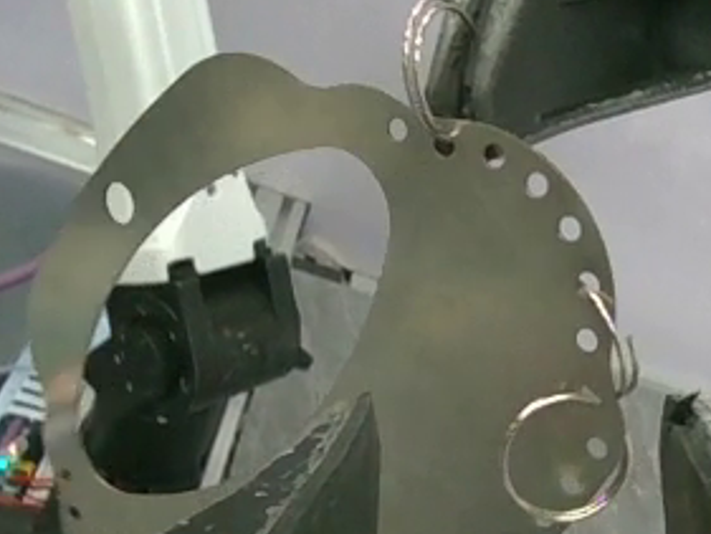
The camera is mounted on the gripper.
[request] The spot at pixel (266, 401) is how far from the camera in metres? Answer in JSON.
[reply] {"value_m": 0.701}
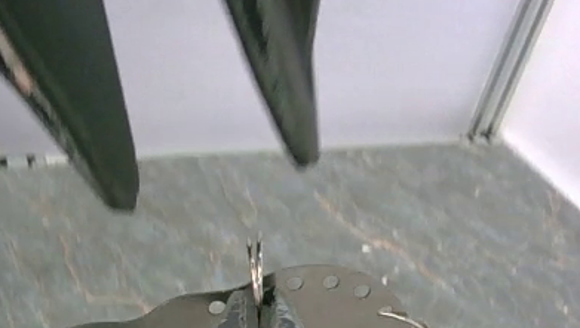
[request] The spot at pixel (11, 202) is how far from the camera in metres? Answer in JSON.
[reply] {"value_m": 0.610}
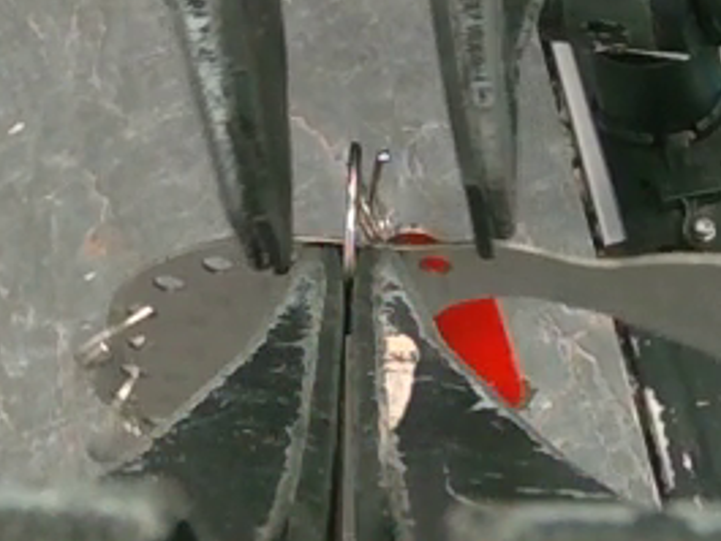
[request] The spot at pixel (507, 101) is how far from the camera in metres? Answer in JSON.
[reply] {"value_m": 0.131}
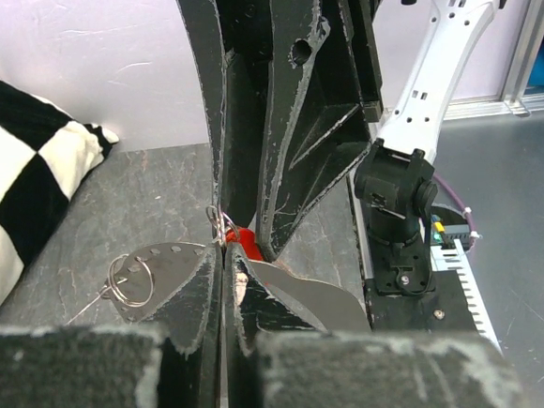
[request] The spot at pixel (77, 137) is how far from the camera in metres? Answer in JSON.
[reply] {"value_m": 0.713}
